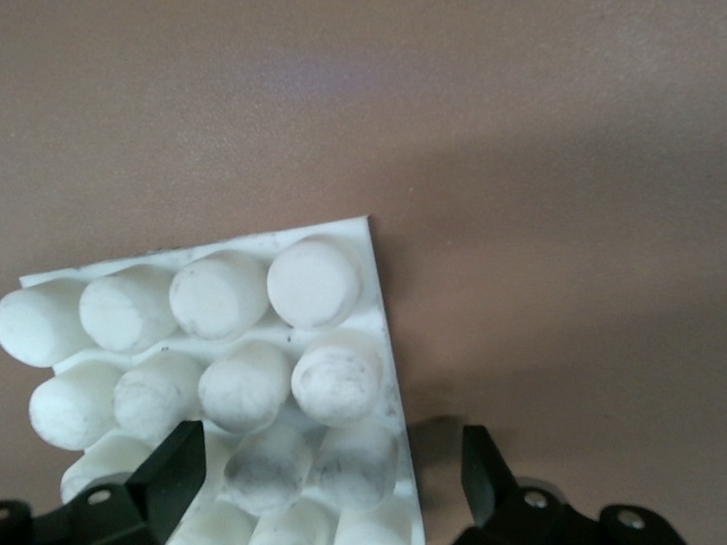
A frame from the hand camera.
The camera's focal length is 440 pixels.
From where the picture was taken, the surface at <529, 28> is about 5 inches away.
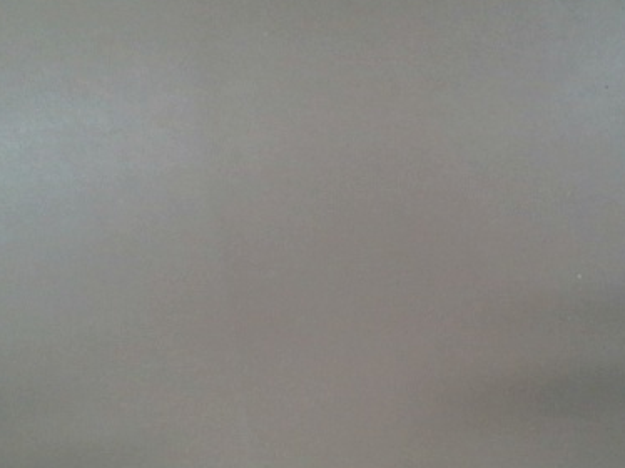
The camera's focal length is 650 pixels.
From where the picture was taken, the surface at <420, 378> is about 22 inches away.
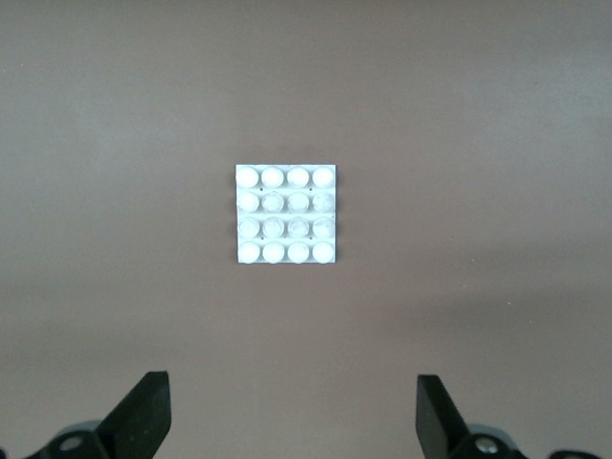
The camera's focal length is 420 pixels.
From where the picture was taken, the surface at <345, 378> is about 23 inches away.
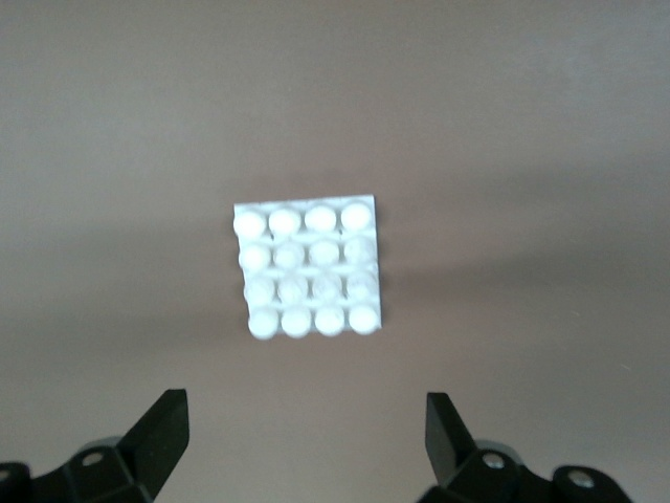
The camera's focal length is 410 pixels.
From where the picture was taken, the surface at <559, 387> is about 16 inches away.
